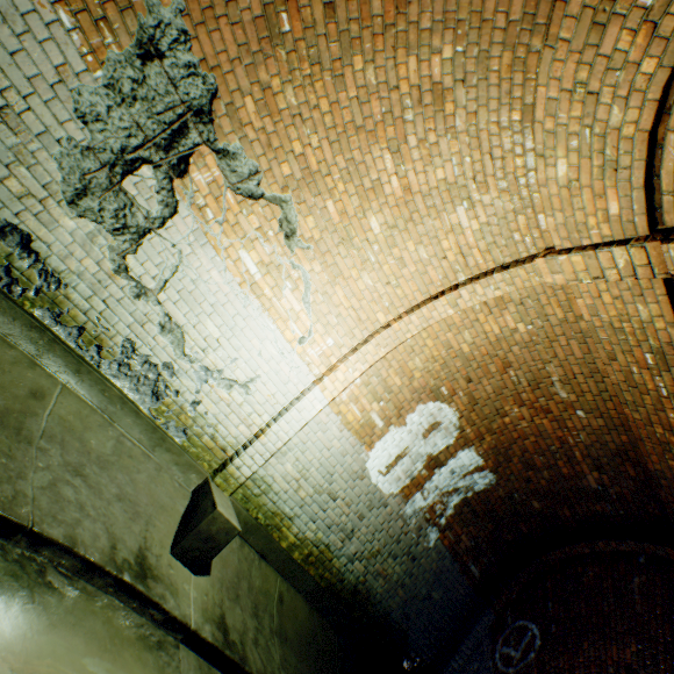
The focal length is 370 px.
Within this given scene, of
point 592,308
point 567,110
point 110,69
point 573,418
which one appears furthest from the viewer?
point 573,418

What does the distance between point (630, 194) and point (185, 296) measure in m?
4.03

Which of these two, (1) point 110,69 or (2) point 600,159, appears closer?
(1) point 110,69

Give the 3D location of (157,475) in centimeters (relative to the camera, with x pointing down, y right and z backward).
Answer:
(140, -180, -373)

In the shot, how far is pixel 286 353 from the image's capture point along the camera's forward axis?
4524 mm

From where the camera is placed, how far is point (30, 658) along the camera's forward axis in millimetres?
1763

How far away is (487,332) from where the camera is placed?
486 cm

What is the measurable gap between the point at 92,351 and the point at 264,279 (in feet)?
5.91

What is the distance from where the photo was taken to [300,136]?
3688mm

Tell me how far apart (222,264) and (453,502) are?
494cm

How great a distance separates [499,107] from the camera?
3.30m

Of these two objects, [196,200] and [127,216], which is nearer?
[127,216]

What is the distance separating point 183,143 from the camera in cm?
325

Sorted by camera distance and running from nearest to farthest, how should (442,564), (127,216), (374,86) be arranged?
(127,216) → (374,86) → (442,564)

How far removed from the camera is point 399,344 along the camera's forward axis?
5.03 meters

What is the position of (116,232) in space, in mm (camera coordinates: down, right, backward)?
(-898, -1903, -3245)

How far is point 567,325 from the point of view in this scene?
4.34m

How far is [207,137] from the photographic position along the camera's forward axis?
3.34m

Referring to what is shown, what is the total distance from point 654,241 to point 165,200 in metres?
4.10

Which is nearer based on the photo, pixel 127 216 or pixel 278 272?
pixel 127 216

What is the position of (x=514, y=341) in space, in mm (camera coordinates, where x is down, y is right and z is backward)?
(55, 2299, -4798)

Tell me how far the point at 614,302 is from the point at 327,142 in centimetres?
327

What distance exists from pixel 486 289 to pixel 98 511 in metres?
4.31
